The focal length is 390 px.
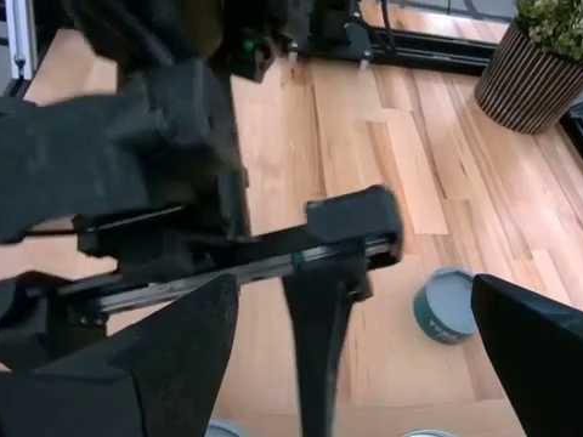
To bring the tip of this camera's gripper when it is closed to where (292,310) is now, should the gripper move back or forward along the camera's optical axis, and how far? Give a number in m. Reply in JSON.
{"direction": "forward", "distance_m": 0.036}

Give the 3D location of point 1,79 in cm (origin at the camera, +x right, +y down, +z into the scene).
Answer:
(-32.9, -15.9, 47.5)

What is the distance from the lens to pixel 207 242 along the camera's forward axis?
6.19 inches

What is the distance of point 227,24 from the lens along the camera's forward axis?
0.20 meters

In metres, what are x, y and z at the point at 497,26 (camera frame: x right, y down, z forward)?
(0.386, -0.361, 0.706)

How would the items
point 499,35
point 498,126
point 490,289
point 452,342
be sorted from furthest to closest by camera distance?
point 499,35, point 498,126, point 452,342, point 490,289

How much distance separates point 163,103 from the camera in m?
0.11

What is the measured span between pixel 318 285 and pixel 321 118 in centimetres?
40.1

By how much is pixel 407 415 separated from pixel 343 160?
0.29m

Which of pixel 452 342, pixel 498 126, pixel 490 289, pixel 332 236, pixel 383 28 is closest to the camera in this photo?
pixel 490 289

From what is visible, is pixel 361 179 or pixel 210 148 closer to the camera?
pixel 210 148

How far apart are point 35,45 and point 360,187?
0.42 m

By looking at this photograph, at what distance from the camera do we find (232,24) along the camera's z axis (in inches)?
7.76

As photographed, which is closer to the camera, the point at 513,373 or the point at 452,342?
the point at 513,373

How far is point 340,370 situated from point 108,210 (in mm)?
270

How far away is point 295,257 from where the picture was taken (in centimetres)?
15.5

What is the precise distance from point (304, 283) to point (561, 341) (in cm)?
8.5

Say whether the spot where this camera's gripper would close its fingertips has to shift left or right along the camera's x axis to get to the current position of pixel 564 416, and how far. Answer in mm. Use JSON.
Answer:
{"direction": "right", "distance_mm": 32}

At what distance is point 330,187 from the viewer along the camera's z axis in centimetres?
44.4

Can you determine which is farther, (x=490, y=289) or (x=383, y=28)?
(x=383, y=28)

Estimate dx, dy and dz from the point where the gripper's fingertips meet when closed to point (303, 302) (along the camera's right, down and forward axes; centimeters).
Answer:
(-1.5, 1.1, 3.5)

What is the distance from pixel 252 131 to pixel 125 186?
0.38m

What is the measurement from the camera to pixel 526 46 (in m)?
0.47

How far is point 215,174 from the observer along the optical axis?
0.422 ft

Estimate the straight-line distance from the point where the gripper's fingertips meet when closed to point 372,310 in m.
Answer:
0.27

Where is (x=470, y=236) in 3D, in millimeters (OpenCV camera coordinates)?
(203, 20, 429)

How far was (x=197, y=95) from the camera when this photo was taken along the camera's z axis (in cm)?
11.5
